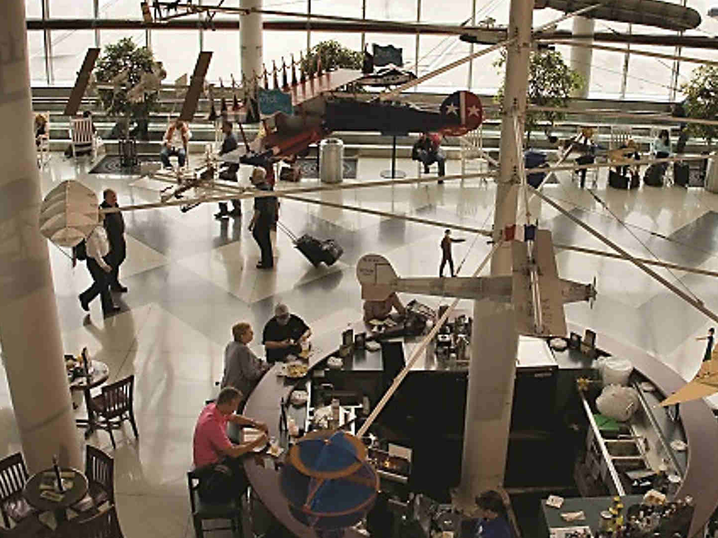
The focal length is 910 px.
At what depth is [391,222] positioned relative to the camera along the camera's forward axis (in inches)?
666

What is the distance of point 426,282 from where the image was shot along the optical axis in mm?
5932

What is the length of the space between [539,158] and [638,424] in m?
6.68

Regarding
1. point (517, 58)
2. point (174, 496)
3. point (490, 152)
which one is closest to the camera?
point (517, 58)

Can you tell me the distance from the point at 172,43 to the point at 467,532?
19.3 metres

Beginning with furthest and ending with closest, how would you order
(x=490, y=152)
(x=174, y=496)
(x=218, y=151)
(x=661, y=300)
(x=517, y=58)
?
(x=218, y=151)
(x=661, y=300)
(x=490, y=152)
(x=174, y=496)
(x=517, y=58)

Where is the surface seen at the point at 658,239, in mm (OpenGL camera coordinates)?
(5422, 533, -16105)

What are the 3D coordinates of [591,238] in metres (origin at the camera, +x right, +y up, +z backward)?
(4.18, 0.55, -16.12)

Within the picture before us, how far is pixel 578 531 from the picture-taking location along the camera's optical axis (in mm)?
7632

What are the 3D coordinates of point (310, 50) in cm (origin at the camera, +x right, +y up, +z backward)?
(-97, 445, -1836)

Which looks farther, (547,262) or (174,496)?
(174,496)

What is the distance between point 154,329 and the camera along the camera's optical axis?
1300 centimetres

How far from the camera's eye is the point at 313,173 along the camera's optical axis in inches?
757

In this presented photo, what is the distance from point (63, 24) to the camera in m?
22.4

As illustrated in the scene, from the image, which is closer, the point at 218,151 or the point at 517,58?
the point at 517,58

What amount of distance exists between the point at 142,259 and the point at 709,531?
9.92 meters

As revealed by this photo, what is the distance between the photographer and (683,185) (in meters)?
19.3

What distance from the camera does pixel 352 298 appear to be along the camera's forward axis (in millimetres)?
13832

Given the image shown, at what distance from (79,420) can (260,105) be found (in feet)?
16.8

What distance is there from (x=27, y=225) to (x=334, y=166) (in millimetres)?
10521

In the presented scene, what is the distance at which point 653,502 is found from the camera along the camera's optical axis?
776cm

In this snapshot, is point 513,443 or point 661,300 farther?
point 661,300

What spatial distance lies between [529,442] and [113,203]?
5.87 meters
